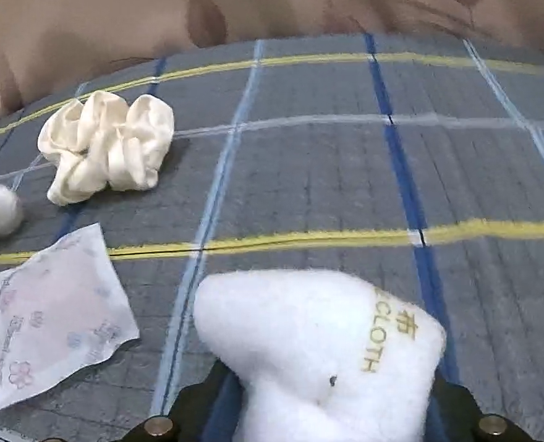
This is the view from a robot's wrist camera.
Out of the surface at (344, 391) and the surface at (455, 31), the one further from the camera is the surface at (455, 31).
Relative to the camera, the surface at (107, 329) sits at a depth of 14.8cm.
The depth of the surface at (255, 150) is 23.3cm.
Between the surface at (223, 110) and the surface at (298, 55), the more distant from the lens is the surface at (298, 55).
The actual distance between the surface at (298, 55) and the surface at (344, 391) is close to 31.2cm.
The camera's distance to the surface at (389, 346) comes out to 8.0cm.
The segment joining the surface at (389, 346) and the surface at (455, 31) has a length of 37.8cm.
